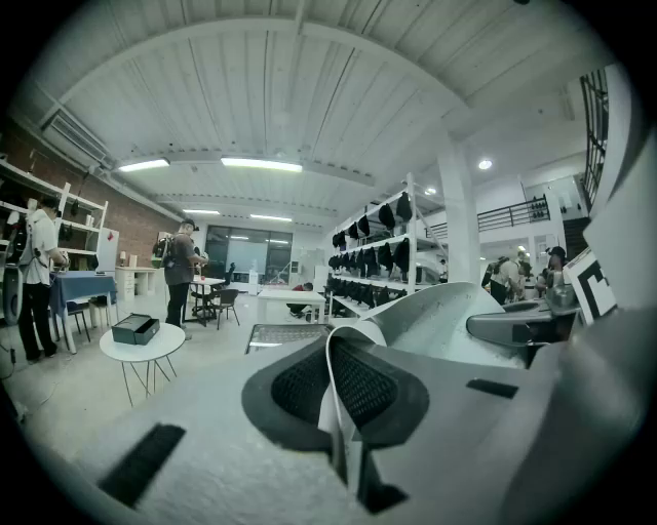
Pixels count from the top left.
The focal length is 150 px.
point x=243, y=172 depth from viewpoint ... 261.2 cm
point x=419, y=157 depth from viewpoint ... 193.0 cm
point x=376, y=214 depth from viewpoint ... 186.6 cm
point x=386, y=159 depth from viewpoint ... 213.0 cm
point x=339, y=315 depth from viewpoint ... 360.2 cm
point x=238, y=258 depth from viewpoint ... 491.5 cm
